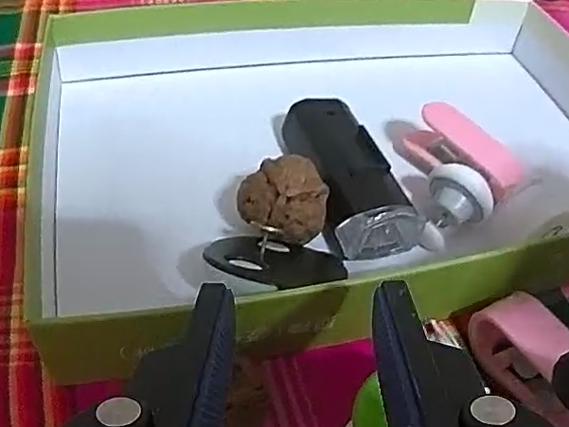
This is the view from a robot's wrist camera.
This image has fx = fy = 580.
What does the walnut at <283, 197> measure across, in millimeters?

27 mm.

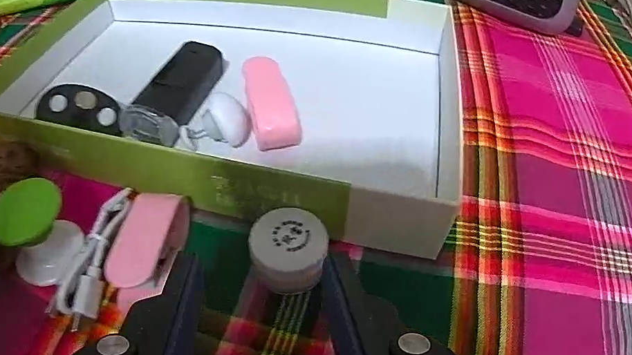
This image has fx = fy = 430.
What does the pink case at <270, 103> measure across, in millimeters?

21 mm.

